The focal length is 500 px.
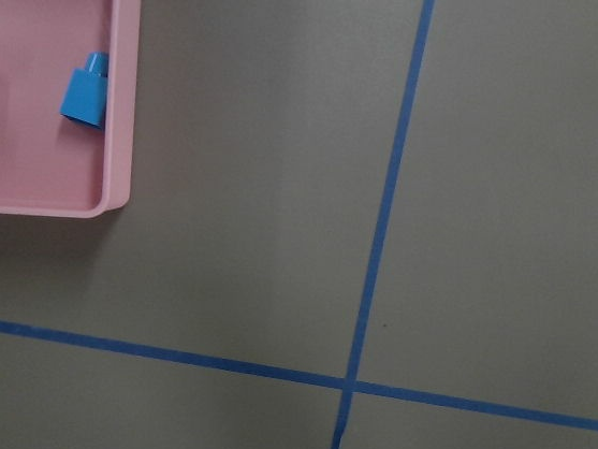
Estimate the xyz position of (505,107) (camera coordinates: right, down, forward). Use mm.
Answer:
(189, -107, 457)

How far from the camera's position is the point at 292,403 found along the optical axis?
43.3 centimetres

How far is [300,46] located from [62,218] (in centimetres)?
25.0

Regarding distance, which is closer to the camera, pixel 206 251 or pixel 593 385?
pixel 206 251

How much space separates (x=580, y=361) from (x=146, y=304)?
15.67 inches

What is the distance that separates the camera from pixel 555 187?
46.3 cm

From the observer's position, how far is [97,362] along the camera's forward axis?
0.414 metres

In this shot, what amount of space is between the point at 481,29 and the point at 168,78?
28.5 cm

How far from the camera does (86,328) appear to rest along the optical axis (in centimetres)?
41.3

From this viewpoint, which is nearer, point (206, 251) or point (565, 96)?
point (206, 251)

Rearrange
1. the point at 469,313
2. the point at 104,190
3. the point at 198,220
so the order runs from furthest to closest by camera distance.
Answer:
the point at 469,313 > the point at 198,220 > the point at 104,190

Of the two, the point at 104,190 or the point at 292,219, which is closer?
the point at 104,190

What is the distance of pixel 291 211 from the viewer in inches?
17.07

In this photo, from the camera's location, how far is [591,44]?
1.533ft

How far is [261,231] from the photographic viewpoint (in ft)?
1.411

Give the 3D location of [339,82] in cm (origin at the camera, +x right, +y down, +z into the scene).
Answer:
(3.6, -12.6, 43.9)

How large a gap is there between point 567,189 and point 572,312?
114mm

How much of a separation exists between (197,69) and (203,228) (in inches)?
5.38

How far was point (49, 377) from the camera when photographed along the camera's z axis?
410 millimetres

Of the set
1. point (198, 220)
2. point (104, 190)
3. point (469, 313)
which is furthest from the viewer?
point (469, 313)

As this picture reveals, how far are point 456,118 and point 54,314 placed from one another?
388 millimetres

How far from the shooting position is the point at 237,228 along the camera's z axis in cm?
42.8

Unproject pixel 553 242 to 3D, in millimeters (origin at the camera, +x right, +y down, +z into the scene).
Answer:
(235, 16, 462)
